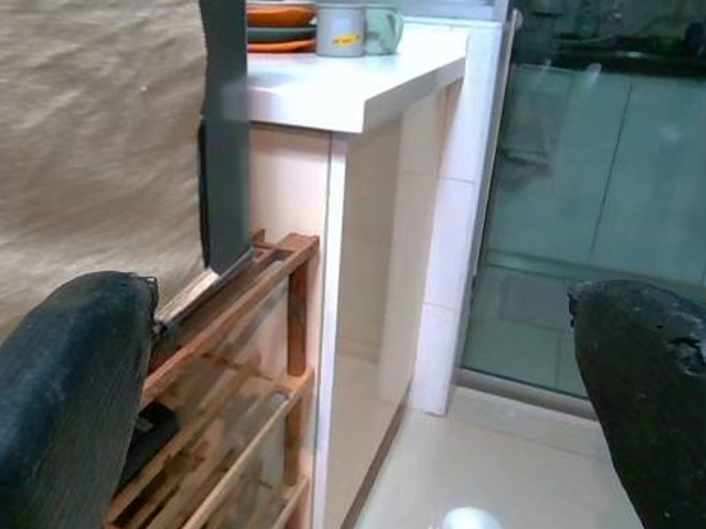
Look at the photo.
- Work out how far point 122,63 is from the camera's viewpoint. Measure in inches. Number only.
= 13.7
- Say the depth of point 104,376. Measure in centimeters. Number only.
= 7.5
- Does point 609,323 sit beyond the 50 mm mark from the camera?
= Yes.
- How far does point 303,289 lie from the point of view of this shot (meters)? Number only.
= 0.717
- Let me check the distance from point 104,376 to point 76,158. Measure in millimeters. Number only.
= 293
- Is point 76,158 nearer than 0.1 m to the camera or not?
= No.
